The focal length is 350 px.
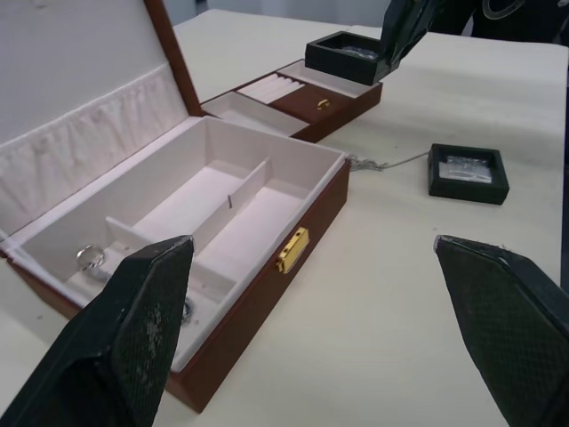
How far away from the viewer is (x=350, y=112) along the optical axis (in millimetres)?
452

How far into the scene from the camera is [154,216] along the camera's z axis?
339 mm

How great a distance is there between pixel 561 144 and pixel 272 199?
1.113 ft

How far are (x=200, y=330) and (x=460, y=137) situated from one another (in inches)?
14.82

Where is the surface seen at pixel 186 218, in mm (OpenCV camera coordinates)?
(-95, 5, 338)

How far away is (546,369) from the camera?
6.1 cm

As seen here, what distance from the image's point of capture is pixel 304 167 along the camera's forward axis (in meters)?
0.340

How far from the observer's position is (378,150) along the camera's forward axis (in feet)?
1.343

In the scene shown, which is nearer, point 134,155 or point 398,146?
point 134,155

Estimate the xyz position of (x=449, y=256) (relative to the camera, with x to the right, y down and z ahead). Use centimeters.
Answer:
(4.5, 1.2, 9.5)

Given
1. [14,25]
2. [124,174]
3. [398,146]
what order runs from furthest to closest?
[398,146] > [124,174] > [14,25]

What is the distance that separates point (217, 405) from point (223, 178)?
226mm

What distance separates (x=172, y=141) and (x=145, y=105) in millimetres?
42

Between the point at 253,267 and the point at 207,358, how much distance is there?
0.059 m

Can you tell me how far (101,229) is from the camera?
0.298 metres

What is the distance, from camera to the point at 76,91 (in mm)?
281

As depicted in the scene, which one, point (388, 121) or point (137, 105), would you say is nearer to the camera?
point (137, 105)

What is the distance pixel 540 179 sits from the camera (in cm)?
35.6

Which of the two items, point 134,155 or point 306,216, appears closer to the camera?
point 306,216

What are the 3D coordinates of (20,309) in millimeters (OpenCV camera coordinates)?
(-213, 77, 278)

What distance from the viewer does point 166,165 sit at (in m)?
0.343

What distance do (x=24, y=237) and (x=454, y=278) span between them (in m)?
0.288

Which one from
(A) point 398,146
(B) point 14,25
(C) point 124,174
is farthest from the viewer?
(A) point 398,146
